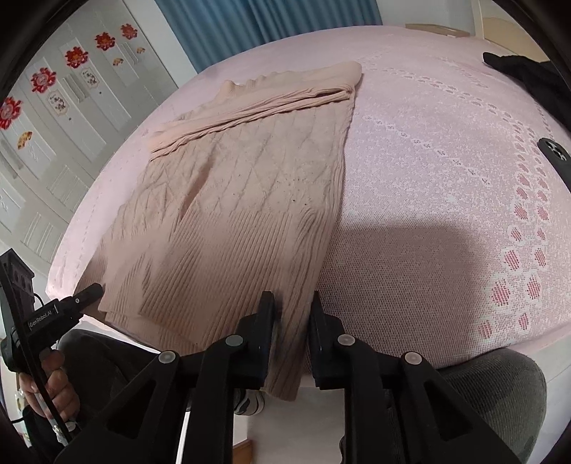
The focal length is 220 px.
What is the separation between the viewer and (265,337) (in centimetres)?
7.9

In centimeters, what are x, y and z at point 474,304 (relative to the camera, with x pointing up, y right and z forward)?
(-3.5, 10.5, 8.9)

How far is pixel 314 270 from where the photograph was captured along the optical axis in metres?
0.127

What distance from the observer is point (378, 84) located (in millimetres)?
252

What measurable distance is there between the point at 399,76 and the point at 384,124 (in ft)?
0.627

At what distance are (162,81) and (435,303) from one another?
9.069 ft

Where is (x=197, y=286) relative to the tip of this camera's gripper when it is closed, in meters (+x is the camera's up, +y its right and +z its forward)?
(0.006, -0.066, 0.015)

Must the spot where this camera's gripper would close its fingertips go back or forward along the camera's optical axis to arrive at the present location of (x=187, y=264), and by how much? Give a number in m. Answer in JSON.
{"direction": "forward", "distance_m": 0.026}

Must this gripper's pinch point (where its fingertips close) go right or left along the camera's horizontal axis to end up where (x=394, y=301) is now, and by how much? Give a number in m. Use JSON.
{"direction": "right", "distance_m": 0.056}

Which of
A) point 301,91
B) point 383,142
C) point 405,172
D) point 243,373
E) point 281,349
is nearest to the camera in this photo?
point 243,373

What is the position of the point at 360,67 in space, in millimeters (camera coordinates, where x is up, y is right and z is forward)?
(293, 118, 269)

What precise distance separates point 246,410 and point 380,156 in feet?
2.066

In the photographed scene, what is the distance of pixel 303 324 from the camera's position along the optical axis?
0.354 feet

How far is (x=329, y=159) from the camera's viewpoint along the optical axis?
174mm

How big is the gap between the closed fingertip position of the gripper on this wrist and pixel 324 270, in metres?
0.028

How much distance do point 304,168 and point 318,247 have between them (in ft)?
0.254

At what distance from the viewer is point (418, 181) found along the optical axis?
0.143m

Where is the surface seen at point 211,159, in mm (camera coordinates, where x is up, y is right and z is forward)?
(97, -90, 232)

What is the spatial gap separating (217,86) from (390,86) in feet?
1.757

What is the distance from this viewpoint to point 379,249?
0.415 ft

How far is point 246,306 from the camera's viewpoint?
0.415ft

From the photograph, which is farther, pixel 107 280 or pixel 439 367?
pixel 107 280

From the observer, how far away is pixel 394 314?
0.105 m

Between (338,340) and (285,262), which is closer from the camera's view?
(338,340)

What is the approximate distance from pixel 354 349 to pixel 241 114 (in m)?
0.305

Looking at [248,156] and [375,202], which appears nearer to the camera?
[375,202]

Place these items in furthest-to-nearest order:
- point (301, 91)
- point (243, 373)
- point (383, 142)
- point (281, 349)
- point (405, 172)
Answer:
point (301, 91), point (383, 142), point (405, 172), point (281, 349), point (243, 373)
